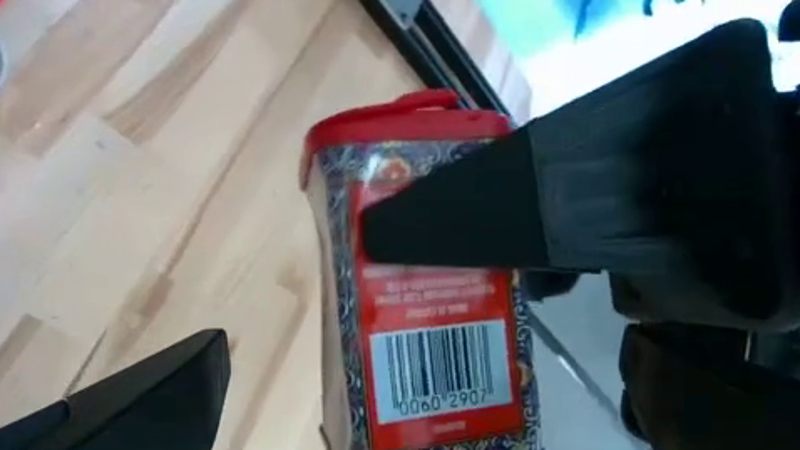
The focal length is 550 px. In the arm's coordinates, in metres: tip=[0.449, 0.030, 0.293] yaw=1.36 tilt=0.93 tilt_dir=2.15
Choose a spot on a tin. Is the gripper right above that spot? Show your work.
Tin: pixel (432, 308)
Spot straight below the gripper: (418, 357)
Error right in the picture ≈ 0.002 m
Error up in the picture ≈ 0.011 m
Picture right, in the arm's axes = (cos(yaw), sin(yaw)) = (cos(1.36), sin(1.36)) = (0.209, 0.978)
Picture up, in the arm's axes = (-sin(yaw), cos(yaw)) = (-0.978, 0.209)
Move = error right · picture right + error up · picture up = 0.002 · (0.209, 0.978) + 0.011 · (-0.978, 0.209) = (-0.010, 0.004) m
New position = tip + move = (0.449, 0.030) + (-0.010, 0.004) = (0.439, 0.034) m
Length of the move = √((-0.010)² + 0.004²) = 0.011 m
Lined up (within 0.02 m)? 0.011 < 0.02, so yes
